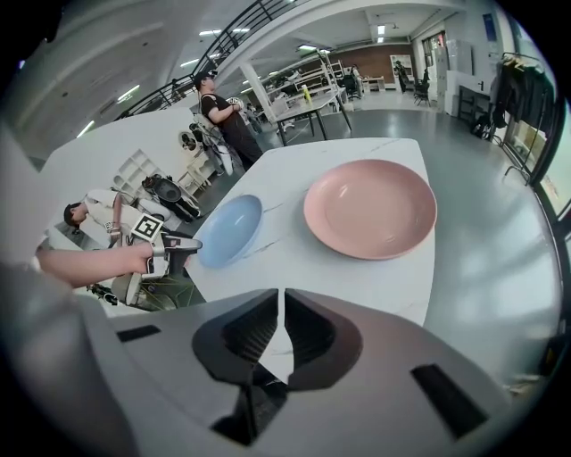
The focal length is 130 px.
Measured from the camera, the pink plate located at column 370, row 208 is 0.252 meters away.
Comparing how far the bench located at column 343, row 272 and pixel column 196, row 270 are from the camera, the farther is pixel column 196, row 270.
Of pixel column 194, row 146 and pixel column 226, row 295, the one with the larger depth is pixel column 194, row 146.
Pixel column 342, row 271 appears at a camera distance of 0.219 meters.
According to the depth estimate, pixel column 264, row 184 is 0.497 meters from the camera.
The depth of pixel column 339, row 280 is 0.212 meters.
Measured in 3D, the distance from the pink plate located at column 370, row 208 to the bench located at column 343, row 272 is 0.144 meters.
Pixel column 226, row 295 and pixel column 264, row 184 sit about 0.392 meters from each other.
